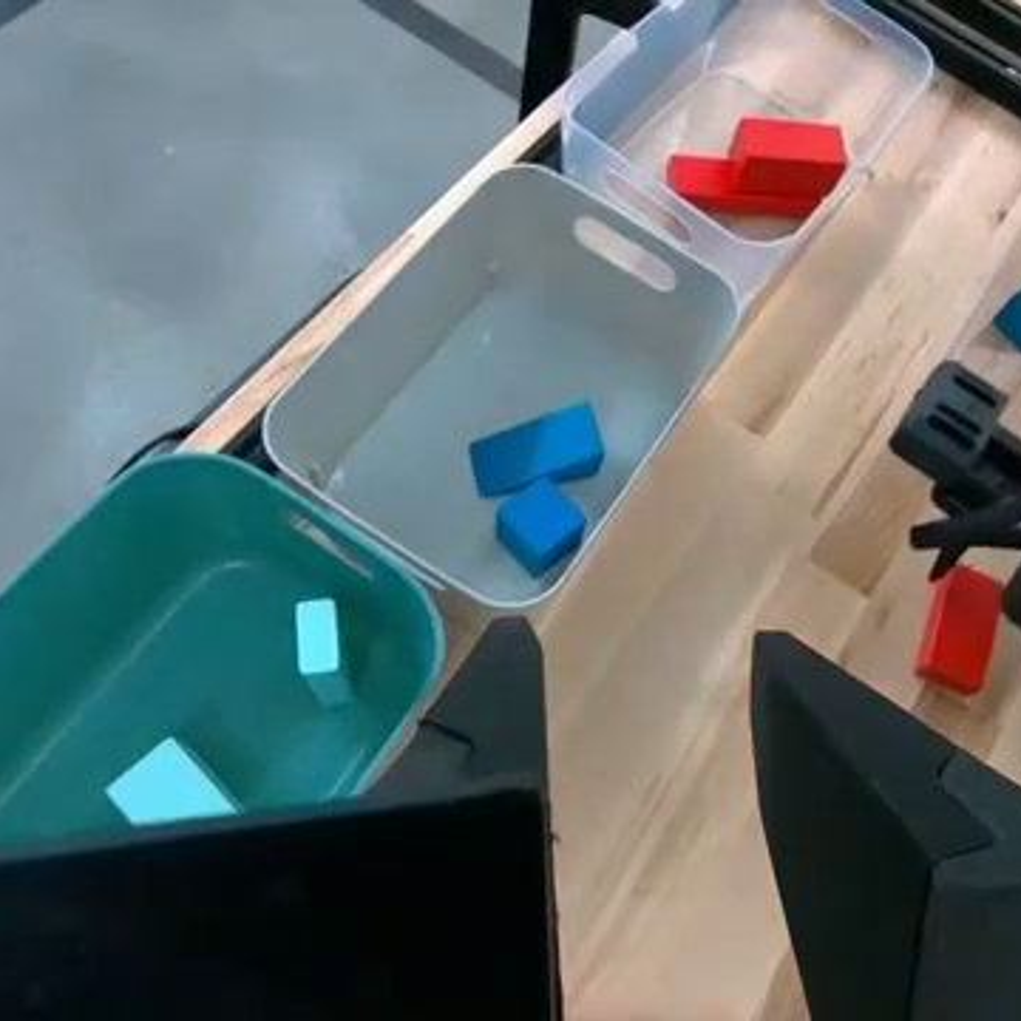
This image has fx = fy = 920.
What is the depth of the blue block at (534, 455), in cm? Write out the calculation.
Real size ≈ 6.6 cm
Opposite edges: (474, 476), (600, 434)
Size in pixels = √((600 - 474)² + (476 - 434)²) = 133 px
Distance from the camera = focal length · real size / size in pixels = 920 · 6.6 / 133 = 45.7 cm
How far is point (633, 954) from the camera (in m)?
0.389
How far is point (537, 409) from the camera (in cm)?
47.7
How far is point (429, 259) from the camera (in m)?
0.417
